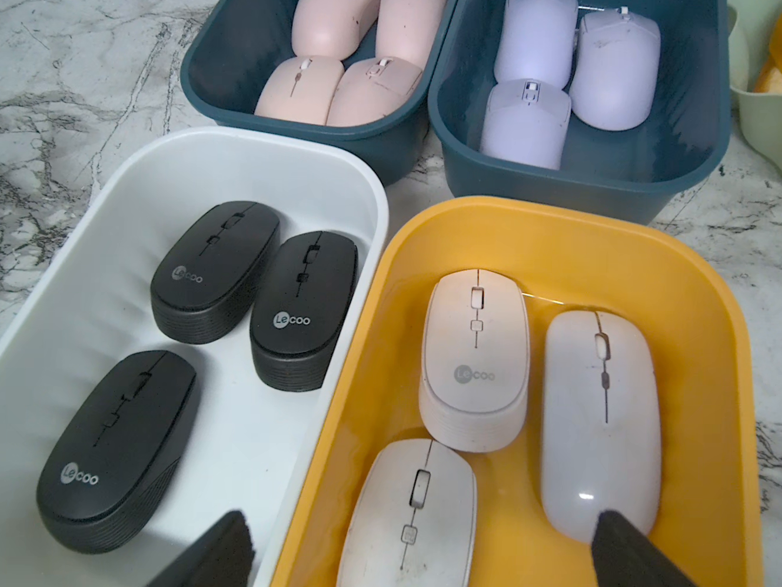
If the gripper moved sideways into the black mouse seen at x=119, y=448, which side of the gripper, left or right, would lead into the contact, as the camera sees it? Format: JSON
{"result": "left"}

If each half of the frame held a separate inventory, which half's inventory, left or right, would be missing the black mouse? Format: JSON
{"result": "right"}

